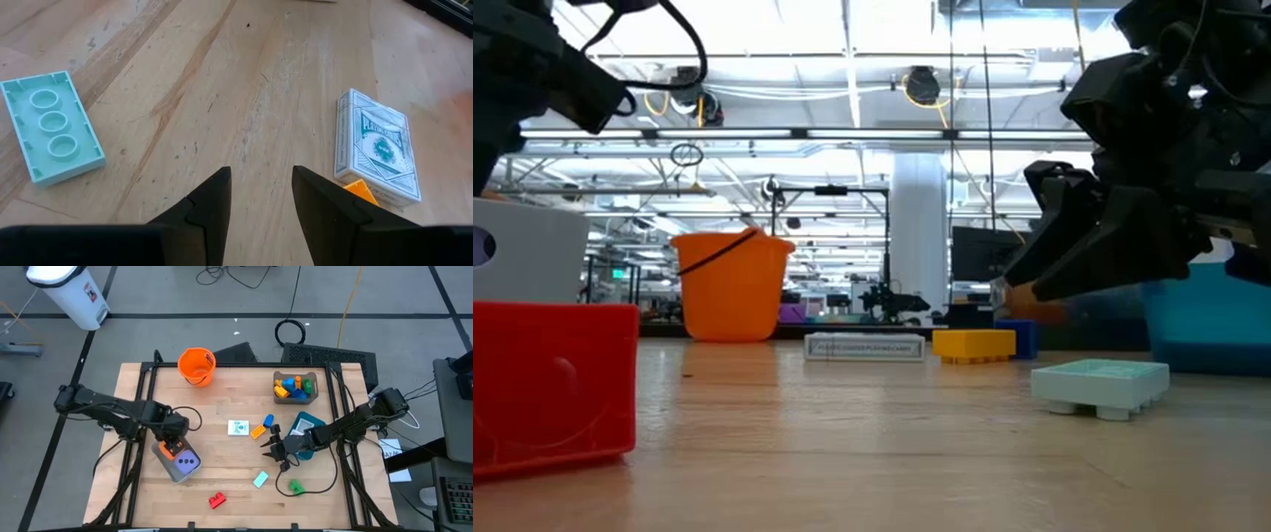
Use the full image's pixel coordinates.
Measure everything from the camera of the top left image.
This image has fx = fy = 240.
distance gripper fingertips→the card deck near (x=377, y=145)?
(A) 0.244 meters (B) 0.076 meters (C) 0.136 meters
C
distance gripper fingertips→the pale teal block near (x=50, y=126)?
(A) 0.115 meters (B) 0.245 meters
A
